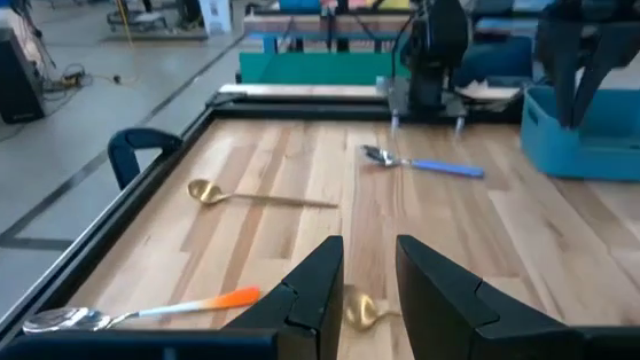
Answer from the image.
Measured from the camera, the gold bowl at (360,312) is 30.3cm away.
When the surface at (163,155) and the surface at (134,39) are compared by distance to the camera, the closer is the surface at (163,155).
Behind the surface at (437,288), at a greater camera distance, sits the surface at (219,63), by 408.5cm.
